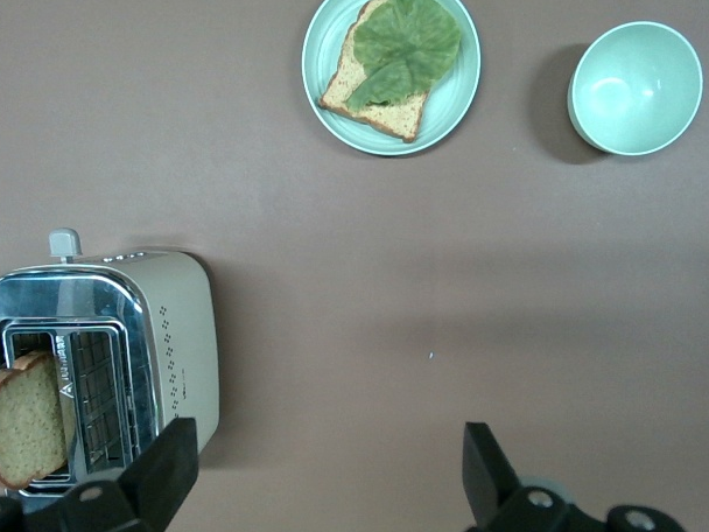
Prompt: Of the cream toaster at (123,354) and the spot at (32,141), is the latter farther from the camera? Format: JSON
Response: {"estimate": true}

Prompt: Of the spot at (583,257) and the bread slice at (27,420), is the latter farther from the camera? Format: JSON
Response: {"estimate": false}

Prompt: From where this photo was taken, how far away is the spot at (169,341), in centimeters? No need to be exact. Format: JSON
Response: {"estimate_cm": 43}

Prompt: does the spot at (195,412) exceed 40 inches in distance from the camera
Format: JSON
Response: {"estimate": false}

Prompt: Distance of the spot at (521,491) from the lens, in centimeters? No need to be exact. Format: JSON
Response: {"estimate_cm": 11}

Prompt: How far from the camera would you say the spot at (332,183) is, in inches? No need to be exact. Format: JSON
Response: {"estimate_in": 21}

